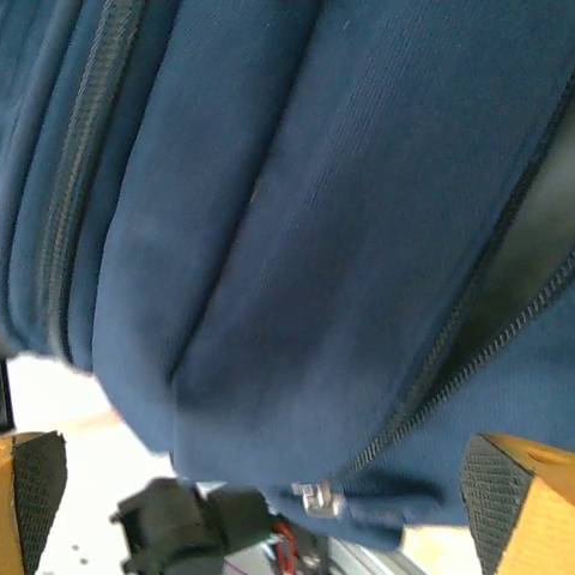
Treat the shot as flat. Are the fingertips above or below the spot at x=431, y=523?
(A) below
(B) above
B
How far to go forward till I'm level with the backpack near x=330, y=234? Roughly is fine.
2 cm
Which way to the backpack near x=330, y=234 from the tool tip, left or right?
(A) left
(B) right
B
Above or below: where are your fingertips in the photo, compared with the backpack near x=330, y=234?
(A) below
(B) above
A
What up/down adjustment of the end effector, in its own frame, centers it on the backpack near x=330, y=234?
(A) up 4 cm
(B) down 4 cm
A
